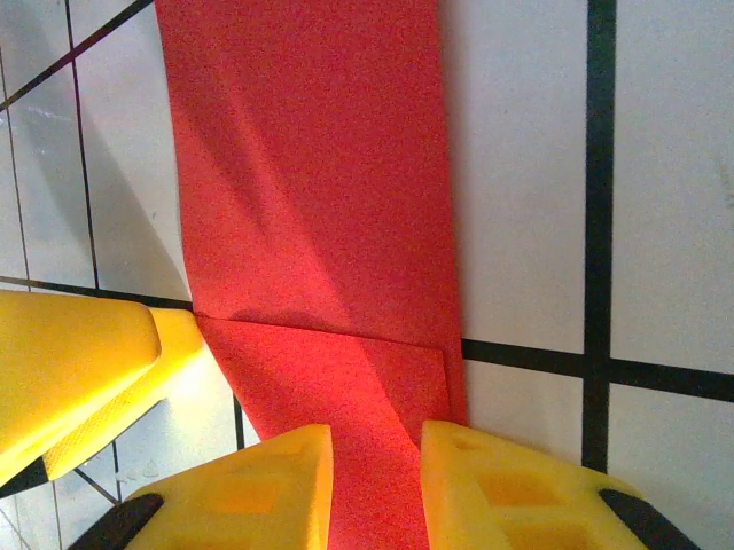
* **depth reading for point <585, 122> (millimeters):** 69
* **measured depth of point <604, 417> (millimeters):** 72
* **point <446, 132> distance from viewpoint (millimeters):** 84
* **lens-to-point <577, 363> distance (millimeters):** 74
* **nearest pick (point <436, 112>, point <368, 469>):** point <436, 112>
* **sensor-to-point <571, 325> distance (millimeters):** 74
